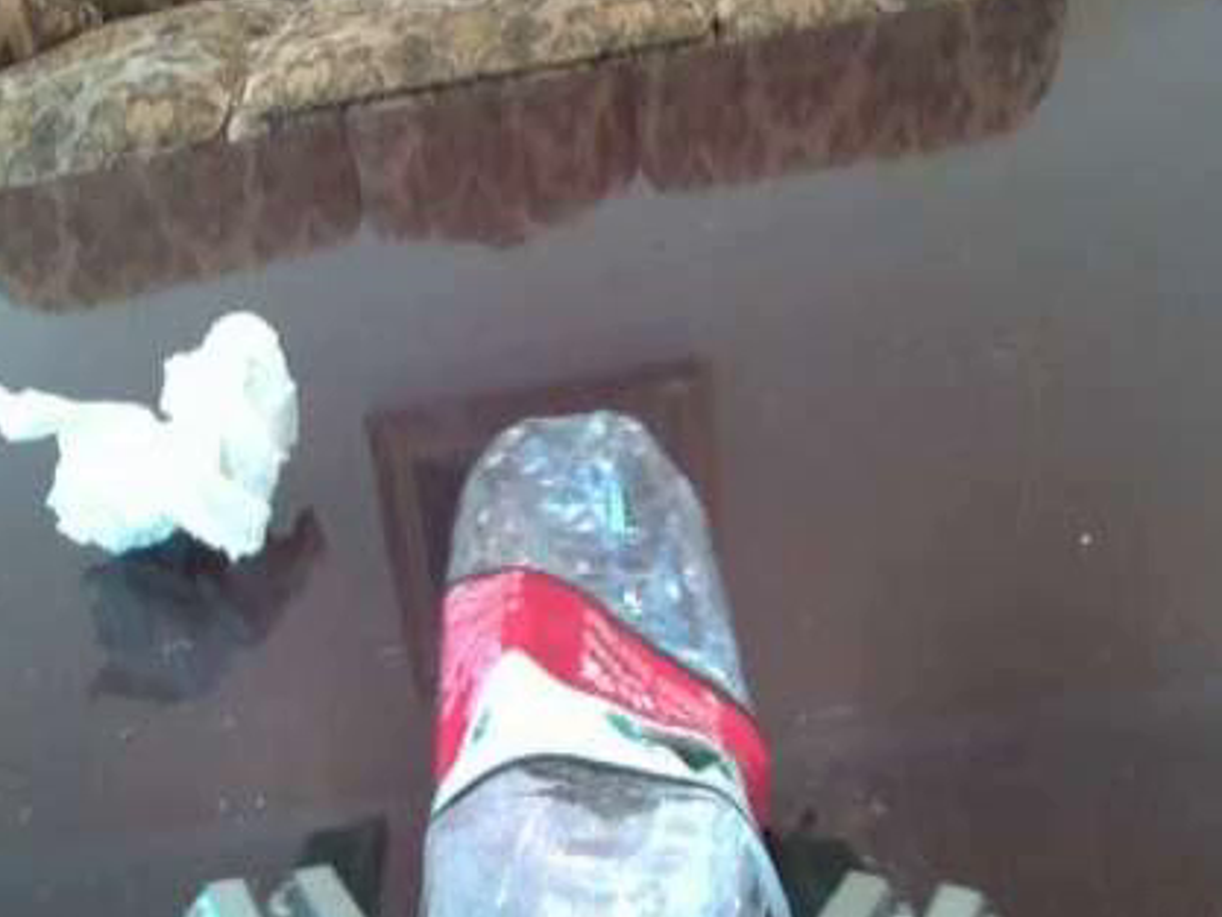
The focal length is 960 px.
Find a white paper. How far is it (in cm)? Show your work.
Location: (197, 467)
Edges: (52, 482), (297, 420)
Apparent span = sqrt((297 - 52)**2 + (482 - 420)**2) = 253 px
Actual span ~ 8.6 cm
Distance = focal length * actual span / apparent span = 960 * 8.6 / 253 = 32.6 cm
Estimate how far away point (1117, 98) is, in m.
0.549
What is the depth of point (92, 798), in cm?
28.6
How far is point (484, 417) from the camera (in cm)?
39.8
